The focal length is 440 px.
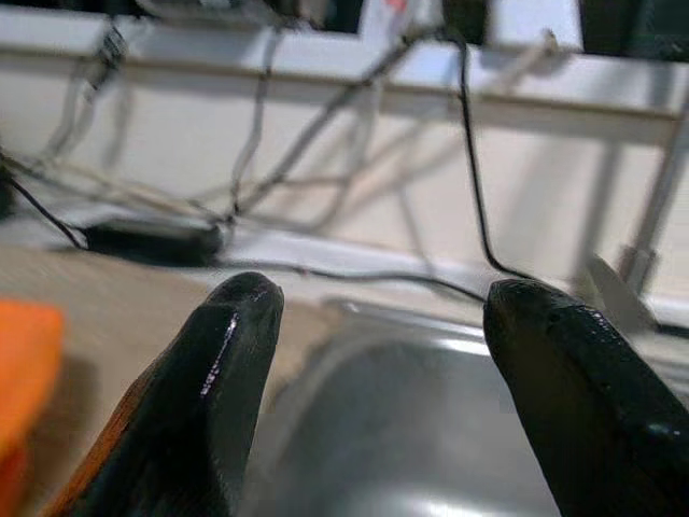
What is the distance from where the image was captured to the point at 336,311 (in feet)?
1.232

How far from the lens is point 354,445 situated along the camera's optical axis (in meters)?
0.346

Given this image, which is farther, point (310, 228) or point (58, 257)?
point (310, 228)

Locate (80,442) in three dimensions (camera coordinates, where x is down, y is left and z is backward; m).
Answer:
(0.089, 0.124, -0.200)

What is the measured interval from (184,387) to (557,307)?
64 millimetres

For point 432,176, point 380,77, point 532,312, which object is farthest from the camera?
point 432,176

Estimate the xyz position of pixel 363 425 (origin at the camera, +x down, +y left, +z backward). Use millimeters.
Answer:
(140, -15, -346)

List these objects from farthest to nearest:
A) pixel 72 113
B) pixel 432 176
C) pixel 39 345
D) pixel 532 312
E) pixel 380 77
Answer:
pixel 72 113 > pixel 432 176 > pixel 380 77 > pixel 39 345 > pixel 532 312

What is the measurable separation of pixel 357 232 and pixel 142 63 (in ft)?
0.973

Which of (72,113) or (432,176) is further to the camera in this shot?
(72,113)

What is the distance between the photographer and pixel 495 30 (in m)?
0.356

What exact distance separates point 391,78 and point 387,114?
0.138ft

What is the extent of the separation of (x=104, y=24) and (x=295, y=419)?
44.9 cm

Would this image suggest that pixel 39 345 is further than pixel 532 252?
No

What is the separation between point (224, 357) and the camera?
0.066m

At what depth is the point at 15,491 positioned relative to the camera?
167 mm

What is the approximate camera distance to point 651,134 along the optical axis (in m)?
0.390

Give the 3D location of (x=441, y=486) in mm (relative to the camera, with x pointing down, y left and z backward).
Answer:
(214, -89, -390)

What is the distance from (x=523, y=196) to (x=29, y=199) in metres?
0.555

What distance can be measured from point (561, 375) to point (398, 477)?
1.184ft

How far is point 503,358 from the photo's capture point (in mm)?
95

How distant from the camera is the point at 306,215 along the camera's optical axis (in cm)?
47.8

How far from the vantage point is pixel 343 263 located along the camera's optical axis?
0.470m
